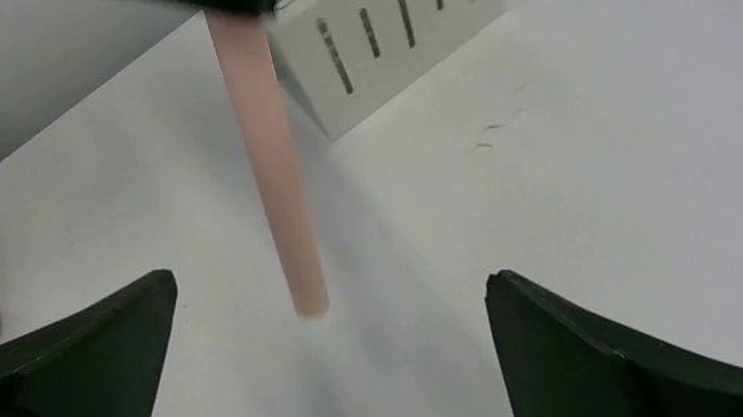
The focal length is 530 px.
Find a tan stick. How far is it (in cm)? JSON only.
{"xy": [240, 41], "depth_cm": 11.8}
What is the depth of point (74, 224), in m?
0.487
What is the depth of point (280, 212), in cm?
15.0
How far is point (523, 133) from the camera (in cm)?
38.9
